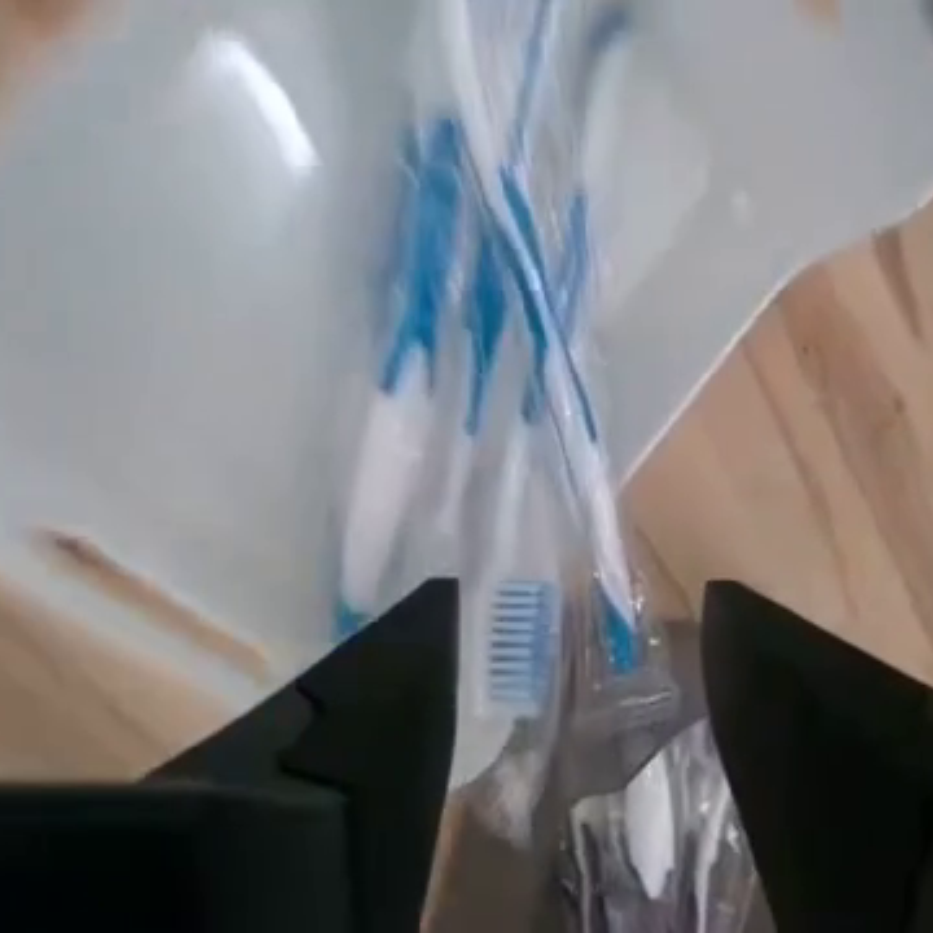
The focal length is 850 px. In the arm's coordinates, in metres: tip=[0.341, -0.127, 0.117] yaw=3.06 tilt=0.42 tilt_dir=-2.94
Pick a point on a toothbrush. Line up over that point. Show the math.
Toothbrush: at (403, 403)
Going straight down, the gripper lands at: (400, 468)
Error right in the picture ≈ 0.001 m
Error up in the picture ≈ 0.014 m
Picture right, in the arm's axes = (cos(yaw), sin(yaw)) = (cos(3.06), sin(3.06)) = (-0.997, 0.082)
Picture up, in the arm's axes = (-sin(yaw), cos(yaw)) = (-0.082, -0.997)
Move = error right * picture right + error up * picture up = 0.001 * (-0.997, 0.082) + 0.014 * (-0.082, -0.997) = (-0.002, -0.014) m
New position = tip + move = (0.341, -0.127) + (-0.002, -0.014) = (0.339, -0.141) m
Length of the move = sqrt((-0.002)^2 + (-0.014)^2) = 0.014 m
Lined up already (within 0.02 m)? 0.014 < 0.02, so yes
